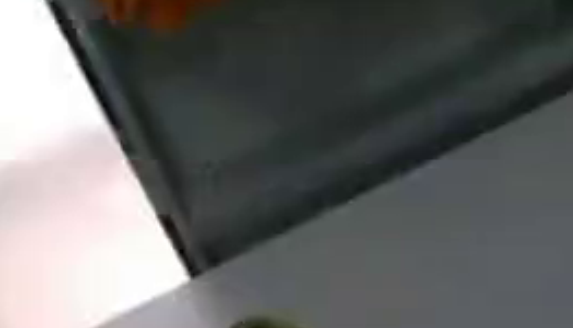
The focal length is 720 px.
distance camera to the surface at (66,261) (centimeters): 172
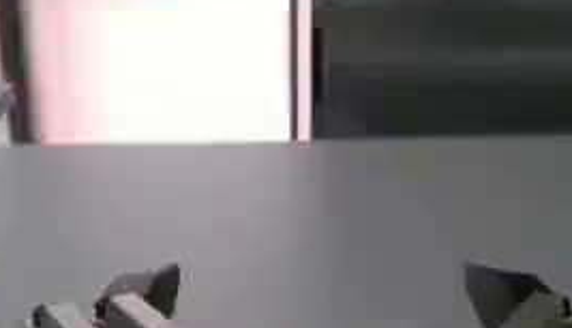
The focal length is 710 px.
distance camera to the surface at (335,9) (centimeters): 146
